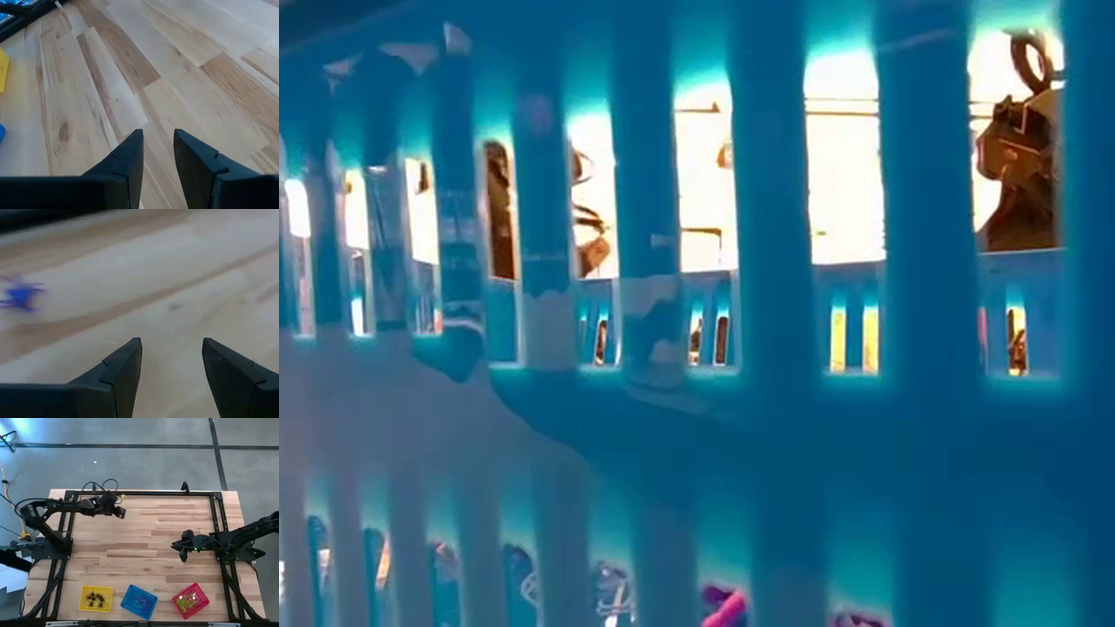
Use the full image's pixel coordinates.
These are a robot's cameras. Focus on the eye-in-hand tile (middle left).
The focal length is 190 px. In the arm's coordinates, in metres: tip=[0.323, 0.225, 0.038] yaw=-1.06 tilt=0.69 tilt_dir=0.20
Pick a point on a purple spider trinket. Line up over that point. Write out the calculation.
Purple spider trinket: at (19, 296)
Going straight down, the gripper lands at: (154, 355)
Error right in the image ≈ -0.106 m
Error up in the image ≈ 0.041 m
Image right, in the arm's axes = (cos(yaw), sin(yaw)) = (cos(-1.06), sin(-1.06)) = (0.489, -0.872)
Image up, in the arm's axes = (-sin(yaw), cos(yaw)) = (0.872, 0.489)
Move = error right × image right + error up × image up = -0.106 × (0.489, -0.872) + 0.041 × (0.872, 0.489) = (-0.016, 0.112) m
Target = tip + move = (0.323, 0.225) + (-0.016, 0.112) = (0.307, 0.337) m
Length of the move = √((-0.016)² + 0.112²) = 0.113 m
Already lined up (within 0.02 m)? 0.113 ≥ 0.02, so no
